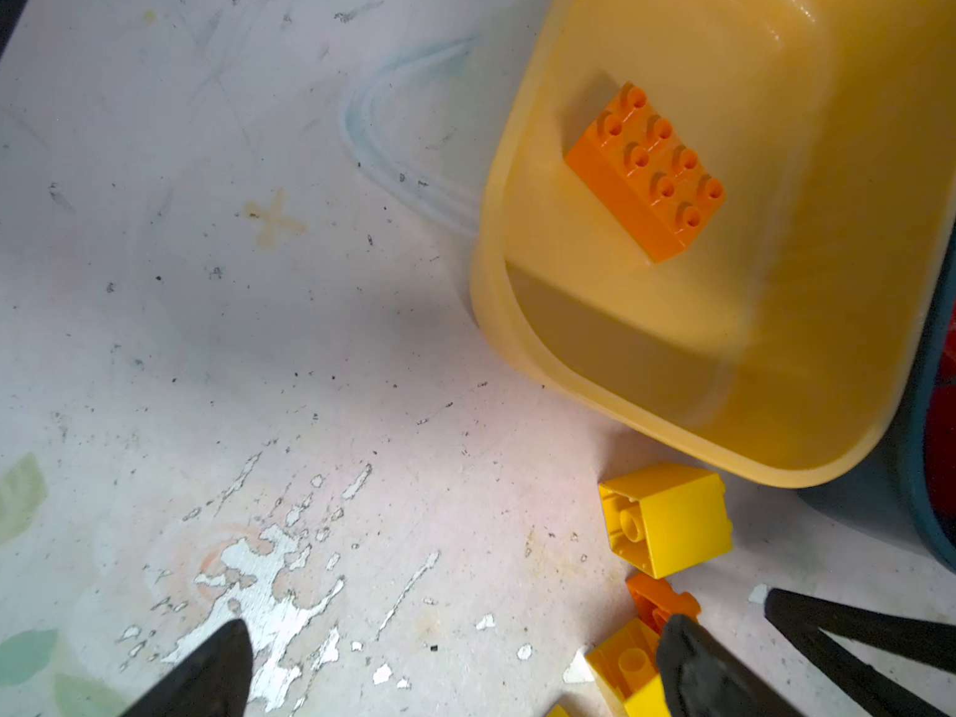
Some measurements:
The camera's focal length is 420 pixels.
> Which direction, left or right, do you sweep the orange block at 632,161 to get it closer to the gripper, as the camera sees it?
Left
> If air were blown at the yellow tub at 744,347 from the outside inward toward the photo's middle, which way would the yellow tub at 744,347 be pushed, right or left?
Left
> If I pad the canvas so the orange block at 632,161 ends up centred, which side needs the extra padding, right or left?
Right
